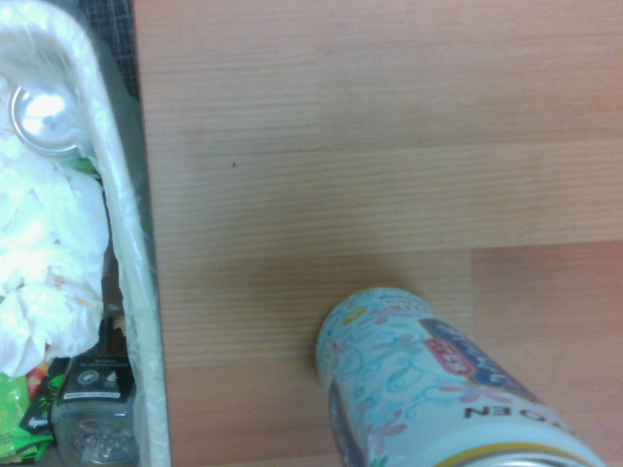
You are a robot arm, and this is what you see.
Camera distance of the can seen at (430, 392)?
I'd say 14.4 cm.
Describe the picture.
A pale can with a colorful floral pattern lies on a wood-grain surface beside a plastic-lined bin holding crumpled white material, wrappers and a clear plastic container.
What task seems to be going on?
Possibly putting trash in a bin
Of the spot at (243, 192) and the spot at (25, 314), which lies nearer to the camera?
Looks like the spot at (243, 192).
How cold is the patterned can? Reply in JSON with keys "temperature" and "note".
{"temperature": null, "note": "can't tell from the photo"}
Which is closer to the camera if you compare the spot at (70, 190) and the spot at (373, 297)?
The spot at (373, 297) is nearer the lens.
